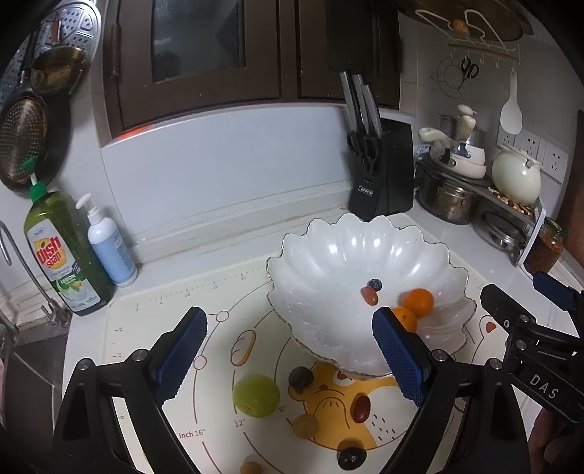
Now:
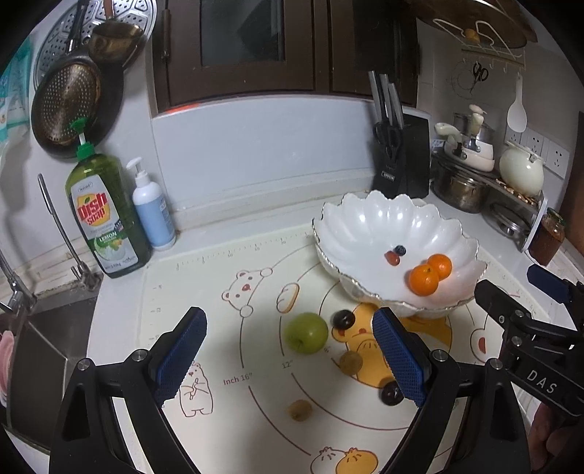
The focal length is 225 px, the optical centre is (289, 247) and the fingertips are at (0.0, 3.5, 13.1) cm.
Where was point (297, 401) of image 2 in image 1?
[249, 463]
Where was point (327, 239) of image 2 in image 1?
[288, 278]
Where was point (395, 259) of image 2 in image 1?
[373, 297]
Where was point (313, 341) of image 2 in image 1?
[260, 407]
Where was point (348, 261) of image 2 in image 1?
[315, 303]
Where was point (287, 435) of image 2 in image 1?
out of view
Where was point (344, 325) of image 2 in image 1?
[300, 384]
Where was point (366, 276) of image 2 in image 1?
[333, 322]
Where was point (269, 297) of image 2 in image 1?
[224, 347]
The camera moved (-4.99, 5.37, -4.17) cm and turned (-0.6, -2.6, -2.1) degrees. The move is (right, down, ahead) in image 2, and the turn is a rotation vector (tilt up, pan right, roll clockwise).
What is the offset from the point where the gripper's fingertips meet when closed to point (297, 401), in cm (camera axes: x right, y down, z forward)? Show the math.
In image 1: (249, 463)
Lens distortion: too large to triangulate
Depth by eye ≈ 18.3 cm
Right of the camera ≈ 0.8 cm
Down from the camera ≈ 15.1 cm
Offset = (right, down, depth) − fingertips = (0.8, 15.1, 18.3) − (0.0, 3.5, 13.1) = (0.8, 11.6, 5.2) cm
Would the fingertips close on that exact spot? no
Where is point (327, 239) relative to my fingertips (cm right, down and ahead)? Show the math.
In image 1: (288, 278)
Lens distortion: small
Corrected for the turn = (288, 278) rotated by (0.6, 2.6, 2.1) degrees = (297, 276)
Disparity in y = 276 − 239 = 37 px
Pixels from centre = 276 − 247 = 29 px
Depth = (focal length × move down − pixels from centre × move ahead) / disparity = (225 × 5.37 − 29 × (-4.17)) / 37 = (1208.25 − (-120.93)) / 37 = 1329.18 / 37 = 35.9 cm
Right of the camera ≈ 6.2 cm
Down from the camera ≈ -1.4 cm
Offset = (right, down, depth) − fingertips = (6.2, -1.4, 35.9) − (0.0, 3.5, 13.1) = (6.2, -4.9, 22.8) cm
Would the fingertips close on that exact spot? no
